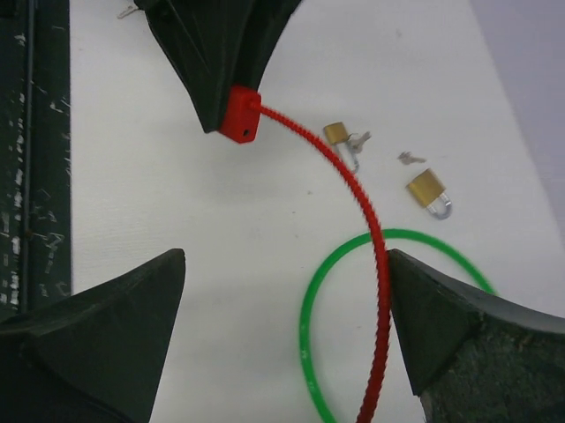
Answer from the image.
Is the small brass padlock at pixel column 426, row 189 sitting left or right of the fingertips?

From what I can see, right.

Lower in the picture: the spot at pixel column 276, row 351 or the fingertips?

The spot at pixel column 276, row 351 is lower in the picture.

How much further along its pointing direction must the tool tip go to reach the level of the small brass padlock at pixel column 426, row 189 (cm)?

The small brass padlock at pixel column 426, row 189: 25.7 cm.

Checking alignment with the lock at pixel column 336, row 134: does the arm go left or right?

Right for the lock at pixel column 336, row 134.

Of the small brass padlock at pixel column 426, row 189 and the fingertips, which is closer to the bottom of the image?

The fingertips are nearer the bottom of the image than the small brass padlock at pixel column 426, row 189.

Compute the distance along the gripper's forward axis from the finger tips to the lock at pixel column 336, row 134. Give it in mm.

The lock at pixel column 336, row 134: 301 mm.

